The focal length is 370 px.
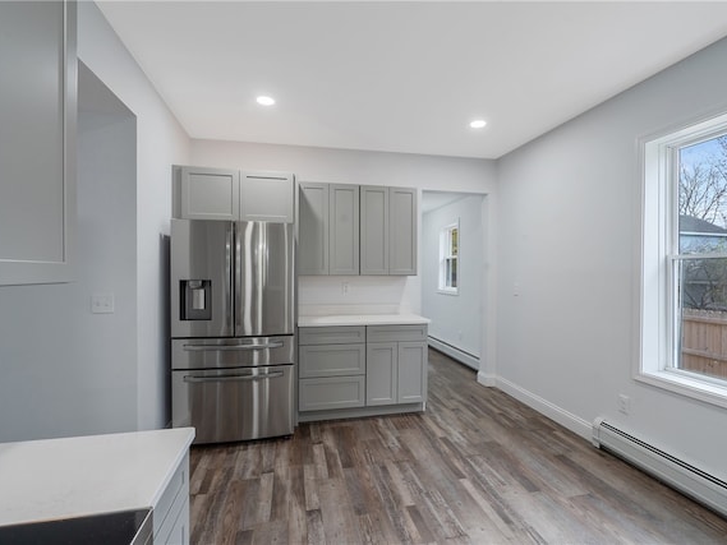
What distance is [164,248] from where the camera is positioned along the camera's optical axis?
293 centimetres

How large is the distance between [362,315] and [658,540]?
105 inches

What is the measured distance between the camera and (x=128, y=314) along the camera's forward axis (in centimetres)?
234

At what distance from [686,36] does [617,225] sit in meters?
1.17

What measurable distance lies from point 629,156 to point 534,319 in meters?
1.65

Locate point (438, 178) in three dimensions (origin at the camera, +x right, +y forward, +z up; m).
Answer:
(0.86, 4.11, 1.07)

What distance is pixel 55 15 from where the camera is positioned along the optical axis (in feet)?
3.04

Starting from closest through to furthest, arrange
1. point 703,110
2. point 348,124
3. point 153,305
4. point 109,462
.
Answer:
1. point 109,462
2. point 703,110
3. point 153,305
4. point 348,124

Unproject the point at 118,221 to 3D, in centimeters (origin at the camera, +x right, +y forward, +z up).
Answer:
(-152, 234, 32)

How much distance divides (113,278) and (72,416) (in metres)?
0.83

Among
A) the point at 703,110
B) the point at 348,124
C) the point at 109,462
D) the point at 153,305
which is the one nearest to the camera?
the point at 109,462

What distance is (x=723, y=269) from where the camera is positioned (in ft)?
6.81

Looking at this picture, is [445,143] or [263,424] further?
[445,143]

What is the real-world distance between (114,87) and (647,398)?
3.78 metres

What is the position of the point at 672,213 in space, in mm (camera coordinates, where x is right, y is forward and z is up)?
(2094, 2384, 397)

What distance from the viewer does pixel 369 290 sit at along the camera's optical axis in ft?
13.0

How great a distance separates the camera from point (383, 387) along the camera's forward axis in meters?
3.38

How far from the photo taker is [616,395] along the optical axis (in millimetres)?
2615

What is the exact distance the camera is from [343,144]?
3769 mm

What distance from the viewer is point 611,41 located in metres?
1.99

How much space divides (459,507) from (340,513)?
2.20 ft

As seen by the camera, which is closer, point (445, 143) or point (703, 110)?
point (703, 110)
